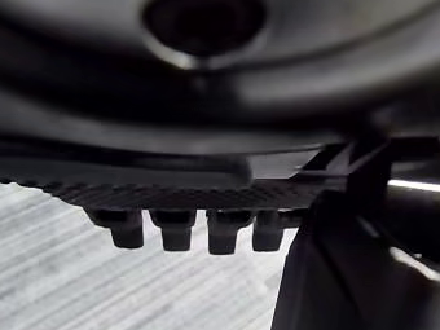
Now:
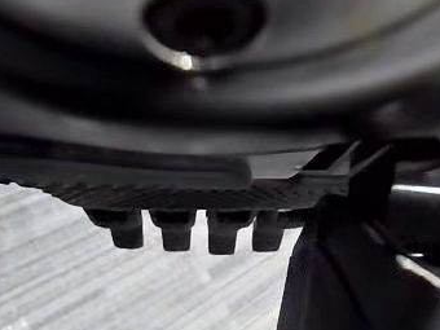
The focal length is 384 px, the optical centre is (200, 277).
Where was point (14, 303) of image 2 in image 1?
[95, 320]
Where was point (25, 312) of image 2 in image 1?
[104, 328]
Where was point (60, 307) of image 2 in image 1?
[134, 322]
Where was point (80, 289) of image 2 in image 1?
[151, 305]
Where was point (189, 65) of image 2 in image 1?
moved
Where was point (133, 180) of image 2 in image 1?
on the gripper
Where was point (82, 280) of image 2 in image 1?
[152, 296]
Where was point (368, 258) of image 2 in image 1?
on the gripper
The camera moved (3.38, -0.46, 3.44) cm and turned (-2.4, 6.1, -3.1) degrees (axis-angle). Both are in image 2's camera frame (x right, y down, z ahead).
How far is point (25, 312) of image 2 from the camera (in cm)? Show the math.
Match in image 1: (104, 328)
Lens distortion: small
With the camera's turn undone = (104, 328) rotated by (2.4, -6.1, 3.1) degrees = (57, 307)
Disparity in x = 57 - 25 = 32 px
Pixels from centre = 57 - 200 = -143 px
Depth = (focal length · move right - pixels from centre · move ahead) / disparity = (384 · 3.38 - (-143) · 3.44) / 32 = (1297.92 - (-491.92)) / 32 = 1789.84 / 32 = 55.9 cm
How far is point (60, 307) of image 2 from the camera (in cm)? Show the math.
Match in image 1: (134, 322)
Lens distortion: small
With the camera's turn undone = (134, 322) rotated by (2.4, -6.1, 3.1) degrees = (89, 302)
Disparity in x = 89 - 60 = 29 px
Pixels from centre = 89 - 200 = -111 px
Depth = (focal length · move right - pixels from centre · move ahead) / disparity = (384 · 3.38 - (-111) · 3.44) / 29 = (1297.92 - (-381.84)) / 29 = 1679.76 / 29 = 57.9 cm
